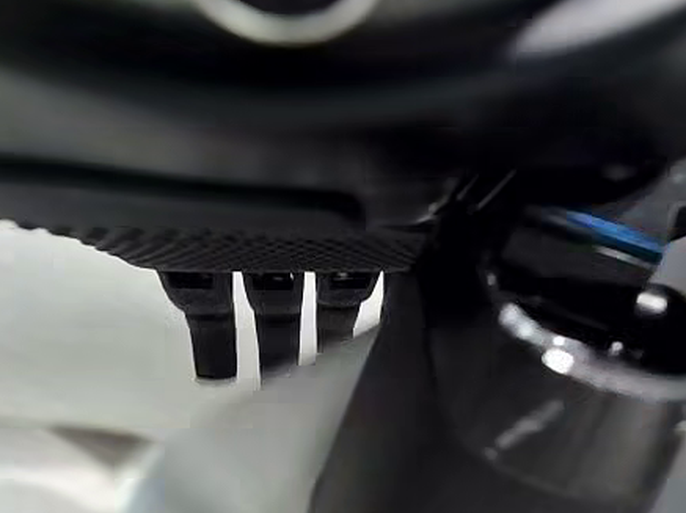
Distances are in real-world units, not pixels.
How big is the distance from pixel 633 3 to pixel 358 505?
0.077 m

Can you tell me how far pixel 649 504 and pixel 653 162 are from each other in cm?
4.8

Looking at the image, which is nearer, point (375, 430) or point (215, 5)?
point (215, 5)

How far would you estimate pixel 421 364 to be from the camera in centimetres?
6.9

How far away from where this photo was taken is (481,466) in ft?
0.205

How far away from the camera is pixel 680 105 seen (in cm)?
5.9

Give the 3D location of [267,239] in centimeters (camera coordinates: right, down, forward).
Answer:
(-1.2, -0.3, 7.7)

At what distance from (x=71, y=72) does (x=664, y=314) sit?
3.05 inches

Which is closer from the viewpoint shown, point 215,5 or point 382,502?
point 215,5

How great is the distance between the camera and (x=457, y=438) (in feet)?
0.208

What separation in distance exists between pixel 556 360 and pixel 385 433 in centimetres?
3.0

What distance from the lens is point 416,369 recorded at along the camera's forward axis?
70mm

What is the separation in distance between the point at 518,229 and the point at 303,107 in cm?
3.2

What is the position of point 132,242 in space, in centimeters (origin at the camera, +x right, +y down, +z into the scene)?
(-3.3, -0.2, 7.6)

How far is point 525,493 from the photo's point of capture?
6.2 centimetres

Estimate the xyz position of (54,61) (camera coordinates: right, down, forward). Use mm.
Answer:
(-29, -19, 50)

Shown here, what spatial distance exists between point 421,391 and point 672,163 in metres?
0.046

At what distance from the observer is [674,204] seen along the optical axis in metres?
0.067

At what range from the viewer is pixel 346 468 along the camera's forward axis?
81 millimetres

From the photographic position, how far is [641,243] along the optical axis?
64 mm
